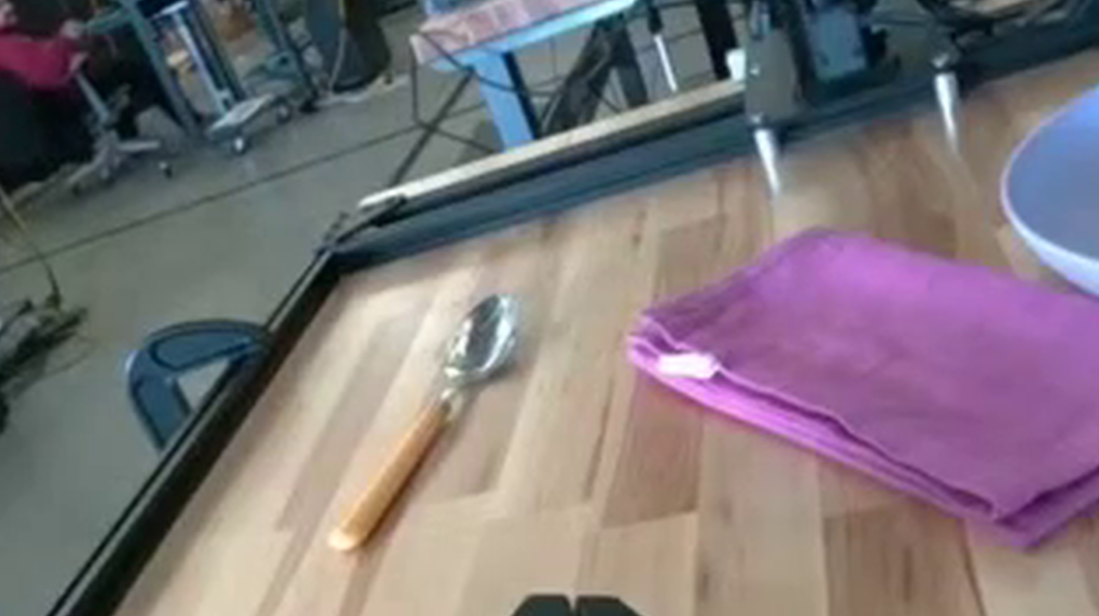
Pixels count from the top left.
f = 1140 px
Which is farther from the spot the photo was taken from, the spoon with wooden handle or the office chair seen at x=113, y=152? The office chair.
